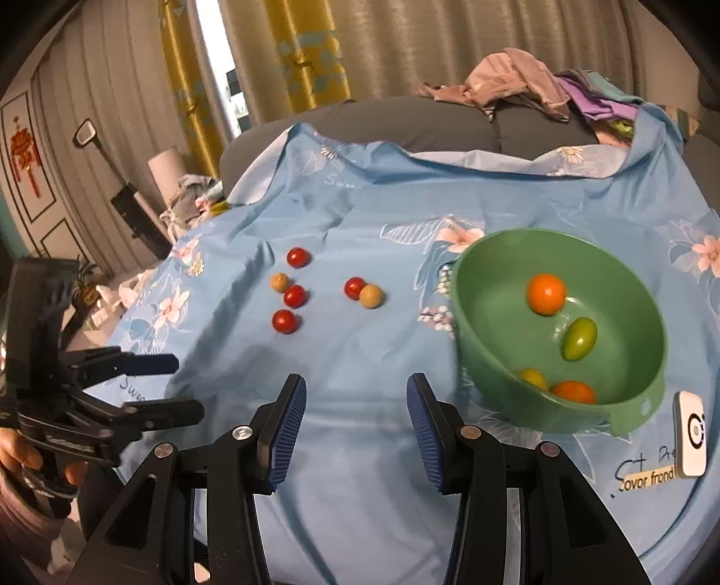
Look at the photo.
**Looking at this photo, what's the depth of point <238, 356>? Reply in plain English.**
Roughly 0.297 metres from the viewpoint.

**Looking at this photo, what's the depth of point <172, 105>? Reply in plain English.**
Roughly 0.826 metres from the viewpoint.

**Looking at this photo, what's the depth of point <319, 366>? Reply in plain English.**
Roughly 0.267 metres from the viewpoint.

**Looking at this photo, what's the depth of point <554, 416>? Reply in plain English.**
Roughly 0.130 metres from the viewpoint.

